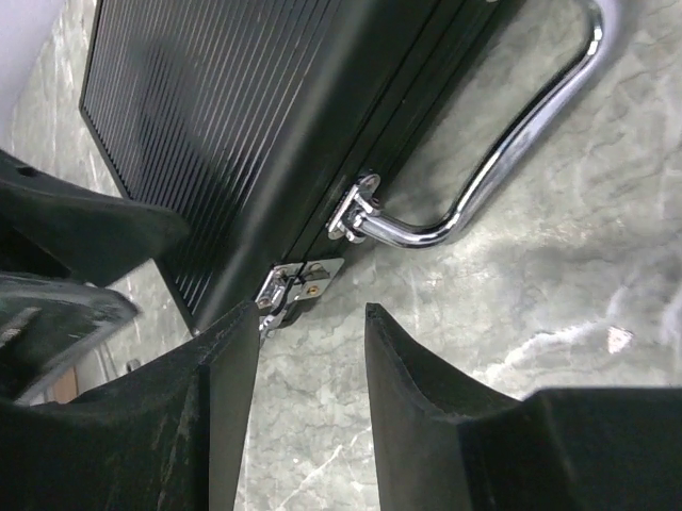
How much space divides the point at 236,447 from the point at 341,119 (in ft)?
0.35

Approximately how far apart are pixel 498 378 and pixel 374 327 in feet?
0.30

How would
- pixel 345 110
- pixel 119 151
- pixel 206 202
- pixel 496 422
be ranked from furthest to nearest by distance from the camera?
pixel 119 151, pixel 206 202, pixel 345 110, pixel 496 422

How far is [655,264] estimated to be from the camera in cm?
14.5

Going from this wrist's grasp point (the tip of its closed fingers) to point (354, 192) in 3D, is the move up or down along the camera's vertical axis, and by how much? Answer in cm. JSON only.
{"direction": "up", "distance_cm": 4.3}

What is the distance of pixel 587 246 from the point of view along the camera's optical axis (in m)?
0.16

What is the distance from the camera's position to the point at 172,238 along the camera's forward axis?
0.20 meters

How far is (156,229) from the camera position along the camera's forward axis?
0.20m

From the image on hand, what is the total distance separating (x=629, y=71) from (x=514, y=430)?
14.9 centimetres

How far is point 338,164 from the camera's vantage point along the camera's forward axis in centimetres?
17.0

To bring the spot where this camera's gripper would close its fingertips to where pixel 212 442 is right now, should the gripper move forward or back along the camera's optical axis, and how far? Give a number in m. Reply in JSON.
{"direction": "back", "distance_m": 0.061}

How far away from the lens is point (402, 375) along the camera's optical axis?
0.09 metres

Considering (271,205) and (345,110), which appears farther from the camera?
(271,205)

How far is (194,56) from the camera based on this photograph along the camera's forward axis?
0.20 metres

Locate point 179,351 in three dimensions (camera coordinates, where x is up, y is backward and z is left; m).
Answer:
(-0.021, -0.098, 0.035)

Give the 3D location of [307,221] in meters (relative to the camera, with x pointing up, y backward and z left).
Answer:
(0.014, -0.187, 0.014)

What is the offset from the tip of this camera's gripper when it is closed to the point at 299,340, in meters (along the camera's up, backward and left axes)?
(-0.031, -0.119, 0.014)

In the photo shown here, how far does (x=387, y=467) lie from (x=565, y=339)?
0.11m

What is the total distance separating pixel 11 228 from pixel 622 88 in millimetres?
255

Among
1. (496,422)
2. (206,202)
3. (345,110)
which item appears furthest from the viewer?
(206,202)

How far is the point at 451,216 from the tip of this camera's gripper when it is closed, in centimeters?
7.1

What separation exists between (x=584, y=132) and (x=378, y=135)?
2.71 inches

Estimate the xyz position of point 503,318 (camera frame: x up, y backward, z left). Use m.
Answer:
(-0.025, -0.182, -0.063)

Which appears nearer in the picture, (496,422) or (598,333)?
(496,422)

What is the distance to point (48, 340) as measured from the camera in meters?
0.17

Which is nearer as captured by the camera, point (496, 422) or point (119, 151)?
point (496, 422)

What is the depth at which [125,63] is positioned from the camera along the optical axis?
0.24 metres
